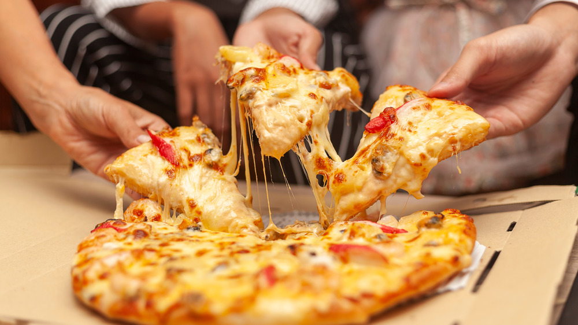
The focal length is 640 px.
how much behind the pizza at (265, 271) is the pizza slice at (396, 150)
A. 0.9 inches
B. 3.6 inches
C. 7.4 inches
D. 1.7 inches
B. 3.6 inches
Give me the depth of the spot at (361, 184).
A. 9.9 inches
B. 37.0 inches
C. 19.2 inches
C. 19.2 inches
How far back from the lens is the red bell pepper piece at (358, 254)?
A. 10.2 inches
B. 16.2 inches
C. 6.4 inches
B. 16.2 inches
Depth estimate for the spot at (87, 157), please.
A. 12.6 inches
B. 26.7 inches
B. 26.7 inches
